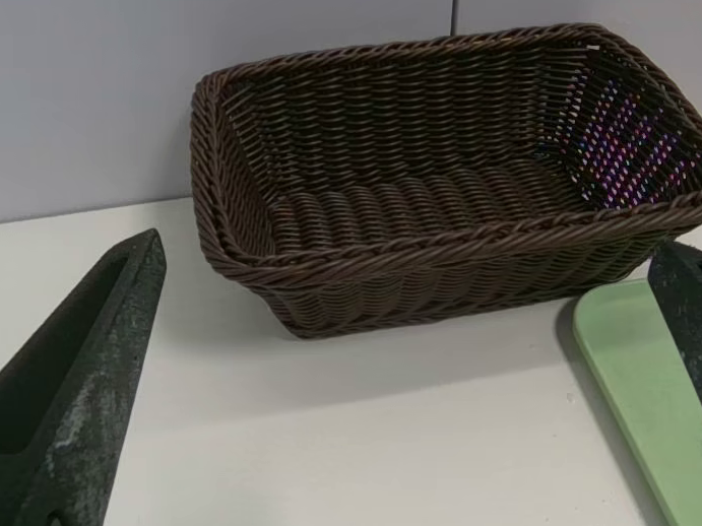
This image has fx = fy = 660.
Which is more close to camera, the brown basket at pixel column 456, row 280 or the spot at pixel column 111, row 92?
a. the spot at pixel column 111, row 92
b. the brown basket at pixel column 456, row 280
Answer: b
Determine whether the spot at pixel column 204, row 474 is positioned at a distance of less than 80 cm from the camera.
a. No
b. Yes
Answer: b
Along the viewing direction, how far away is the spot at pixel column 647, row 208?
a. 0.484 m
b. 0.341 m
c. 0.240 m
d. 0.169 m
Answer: b
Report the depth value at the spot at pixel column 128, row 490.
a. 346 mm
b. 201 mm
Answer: a
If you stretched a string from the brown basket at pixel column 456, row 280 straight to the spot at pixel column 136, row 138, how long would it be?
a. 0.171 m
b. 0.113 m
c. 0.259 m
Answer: c
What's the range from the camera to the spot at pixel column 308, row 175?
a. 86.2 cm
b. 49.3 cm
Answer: b
